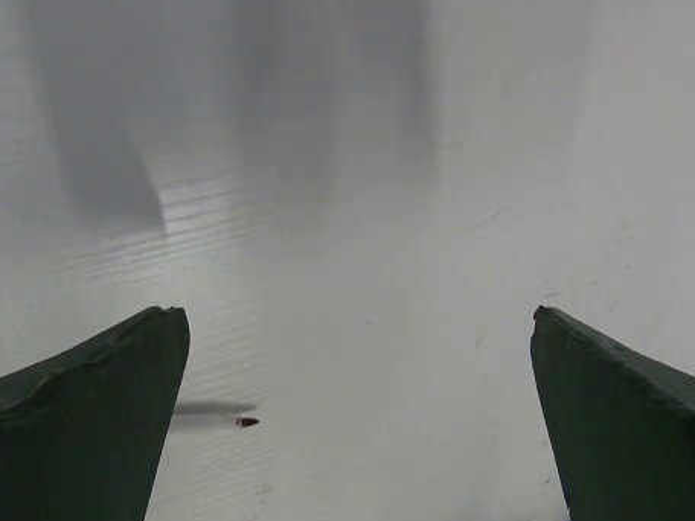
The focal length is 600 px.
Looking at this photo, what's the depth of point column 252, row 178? 17.3 centimetres.
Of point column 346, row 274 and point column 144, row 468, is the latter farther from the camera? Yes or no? No.
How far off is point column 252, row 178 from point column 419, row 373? 11.3 centimetres.
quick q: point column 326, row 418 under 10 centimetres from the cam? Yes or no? No.
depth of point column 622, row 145 21.8 centimetres.
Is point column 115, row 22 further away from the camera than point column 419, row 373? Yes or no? No.
